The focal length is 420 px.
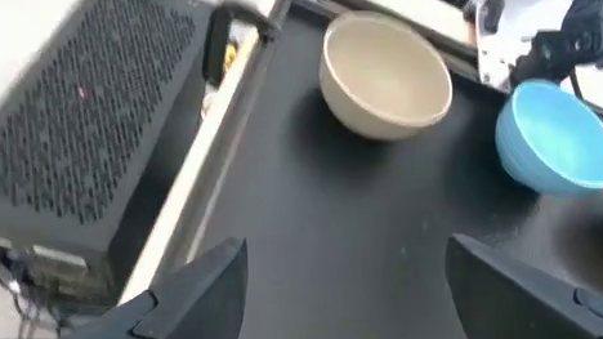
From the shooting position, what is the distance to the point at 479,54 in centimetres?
60.3

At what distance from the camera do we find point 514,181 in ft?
1.688

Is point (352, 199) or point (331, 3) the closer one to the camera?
point (352, 199)

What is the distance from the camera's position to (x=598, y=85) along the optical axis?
67.7cm

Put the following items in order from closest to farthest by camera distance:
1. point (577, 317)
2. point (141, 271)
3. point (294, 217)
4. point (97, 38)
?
point (577, 317), point (141, 271), point (294, 217), point (97, 38)

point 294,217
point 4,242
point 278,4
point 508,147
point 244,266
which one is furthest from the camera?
point 4,242

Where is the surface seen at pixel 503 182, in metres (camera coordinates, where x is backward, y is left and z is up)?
(-0.507, -0.249, -0.016)

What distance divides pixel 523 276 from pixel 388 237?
344 mm

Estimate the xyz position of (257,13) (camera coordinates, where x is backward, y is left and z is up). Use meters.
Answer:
(-0.472, 0.049, 0.173)

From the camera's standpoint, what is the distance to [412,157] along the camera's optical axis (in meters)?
0.482

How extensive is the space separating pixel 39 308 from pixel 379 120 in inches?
38.15

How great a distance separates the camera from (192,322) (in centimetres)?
6.9

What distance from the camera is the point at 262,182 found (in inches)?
15.94

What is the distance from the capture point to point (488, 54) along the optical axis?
0.610 metres

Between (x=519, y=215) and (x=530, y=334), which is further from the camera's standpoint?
(x=519, y=215)

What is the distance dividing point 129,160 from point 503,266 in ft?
2.204

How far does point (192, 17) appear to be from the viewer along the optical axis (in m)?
0.870

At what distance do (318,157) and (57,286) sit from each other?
67.8 cm

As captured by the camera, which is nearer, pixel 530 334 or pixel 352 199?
pixel 530 334

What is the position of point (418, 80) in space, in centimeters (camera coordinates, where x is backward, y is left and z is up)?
(-48.1, -13.5, 10.2)

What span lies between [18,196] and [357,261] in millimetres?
510

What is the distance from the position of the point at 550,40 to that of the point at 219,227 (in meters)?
0.487

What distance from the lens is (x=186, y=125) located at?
82.0 cm
